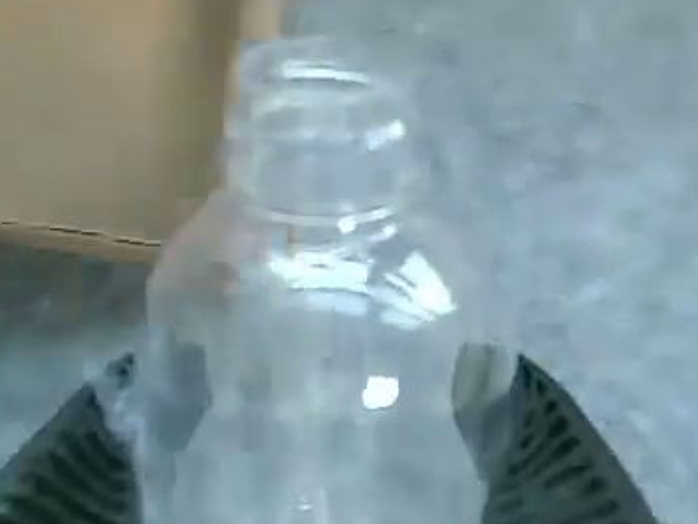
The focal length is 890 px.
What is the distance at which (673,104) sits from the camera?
0.849 feet

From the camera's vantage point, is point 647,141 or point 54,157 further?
point 647,141

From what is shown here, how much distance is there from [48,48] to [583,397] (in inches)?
6.74

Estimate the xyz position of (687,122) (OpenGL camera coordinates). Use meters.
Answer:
(0.099, 0.041, -0.258)

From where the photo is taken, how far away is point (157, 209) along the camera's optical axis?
0.235 meters

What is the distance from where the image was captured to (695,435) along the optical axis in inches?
9.43

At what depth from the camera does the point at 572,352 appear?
0.788 feet

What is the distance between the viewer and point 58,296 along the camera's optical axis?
9.02 inches

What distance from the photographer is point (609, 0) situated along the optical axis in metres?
0.264

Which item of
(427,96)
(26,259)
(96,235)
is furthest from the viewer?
(427,96)

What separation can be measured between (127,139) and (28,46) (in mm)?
38

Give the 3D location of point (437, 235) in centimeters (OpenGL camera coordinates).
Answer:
(2.4, 0.7, -24.1)

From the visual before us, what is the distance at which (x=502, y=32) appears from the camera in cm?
25.8

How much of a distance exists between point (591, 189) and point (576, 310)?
35 mm

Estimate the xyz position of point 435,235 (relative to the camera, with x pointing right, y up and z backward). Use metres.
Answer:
(0.023, 0.007, -0.240)

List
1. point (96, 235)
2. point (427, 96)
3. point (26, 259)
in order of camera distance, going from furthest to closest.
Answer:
point (427, 96) > point (26, 259) > point (96, 235)

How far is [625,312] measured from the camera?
0.801ft

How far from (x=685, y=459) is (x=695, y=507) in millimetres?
12

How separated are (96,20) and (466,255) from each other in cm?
12.0

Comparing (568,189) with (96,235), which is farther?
(568,189)

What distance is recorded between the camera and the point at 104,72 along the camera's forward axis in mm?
241

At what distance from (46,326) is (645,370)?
6.16 inches
